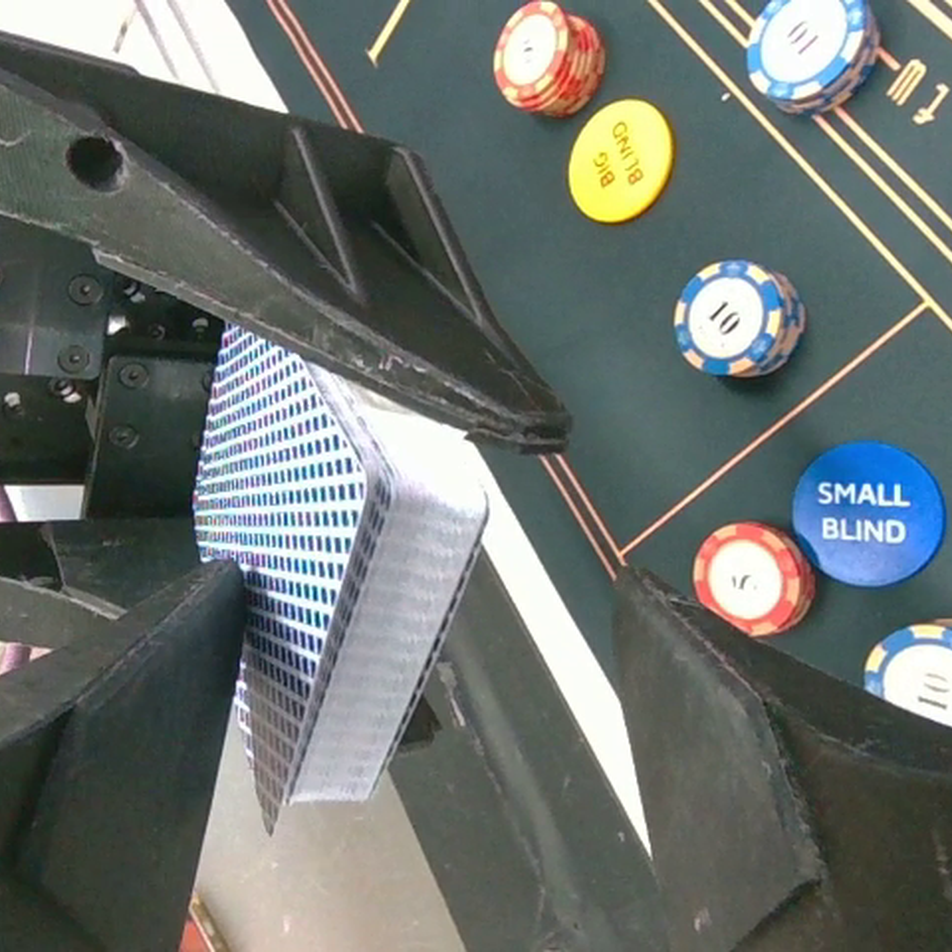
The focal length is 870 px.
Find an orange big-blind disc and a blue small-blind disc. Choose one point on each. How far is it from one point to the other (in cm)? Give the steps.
Orange big-blind disc: at (617, 161), depth ≈ 35.5 cm
Blue small-blind disc: at (869, 512), depth ≈ 28.7 cm
Offset across the image ≈ 15.9 cm
Depth offset = 35.5 - 28.7 = 6.8 cm
Total distance = sqrt(offset across the image^2 + depth offset^2) = sqrt(15.9^2 + 6.8^2) = 17.3 cm
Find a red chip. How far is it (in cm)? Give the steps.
Pixel: (752, 576)
Opposite edges: (698, 549), (810, 605)
Span in pixels = sqrt((810 - 698)^2 + (605 - 549)^2) = 125 px
Physical span ≈ 4.3 cm
Depth = focal length * physical span / span in pixels = 870 * 4.3 / 125 = 29.9 cm
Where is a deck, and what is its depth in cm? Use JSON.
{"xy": [334, 576], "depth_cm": 11.7}
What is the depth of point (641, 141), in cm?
34.7
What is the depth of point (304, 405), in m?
0.133
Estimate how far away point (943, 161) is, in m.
0.273
